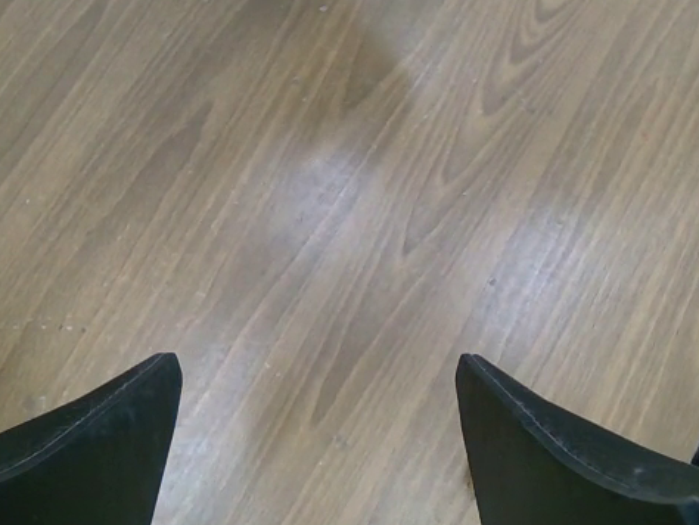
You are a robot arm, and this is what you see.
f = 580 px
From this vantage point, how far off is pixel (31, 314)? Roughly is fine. 285 millimetres
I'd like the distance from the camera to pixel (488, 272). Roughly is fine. 306 millimetres
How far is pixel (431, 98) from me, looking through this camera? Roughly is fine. 322 millimetres
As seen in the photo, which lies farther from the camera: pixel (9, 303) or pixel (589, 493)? pixel (9, 303)
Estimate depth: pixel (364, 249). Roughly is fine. 304 millimetres
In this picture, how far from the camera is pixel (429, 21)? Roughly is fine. 330 millimetres
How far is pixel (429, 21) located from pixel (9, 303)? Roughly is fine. 269 millimetres
